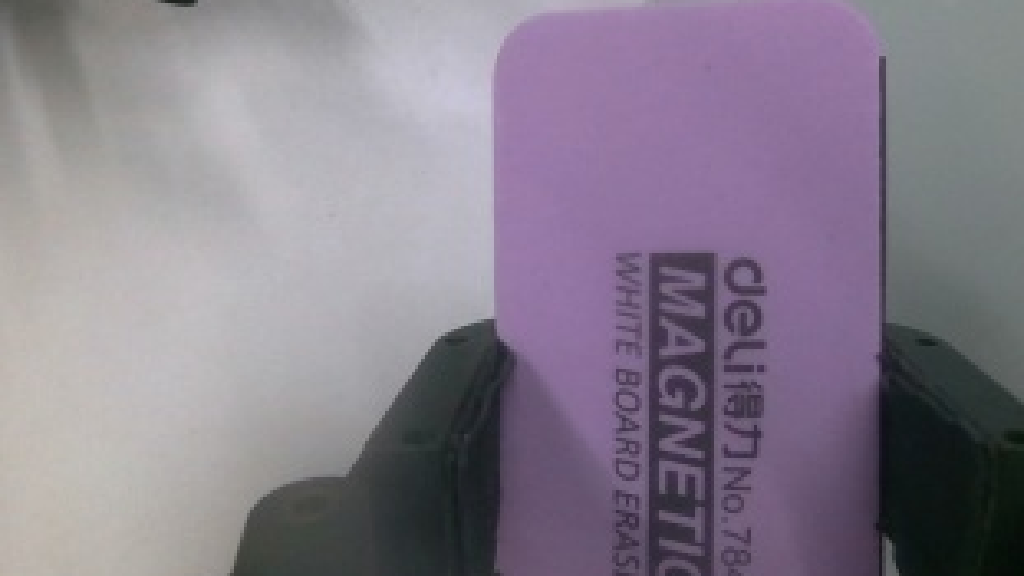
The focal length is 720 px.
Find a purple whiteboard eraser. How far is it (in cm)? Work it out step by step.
Location: (689, 113)
Endpoints: (518, 360), (877, 360)
Size in the image = 877 - 518 = 359 px
True size ~ 4.4 cm
Depth = focal length * true size / size in the image = 720 * 4.4 / 359 = 8.8 cm
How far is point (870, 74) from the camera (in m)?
0.085
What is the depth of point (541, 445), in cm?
9.2
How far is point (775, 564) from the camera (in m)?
0.087
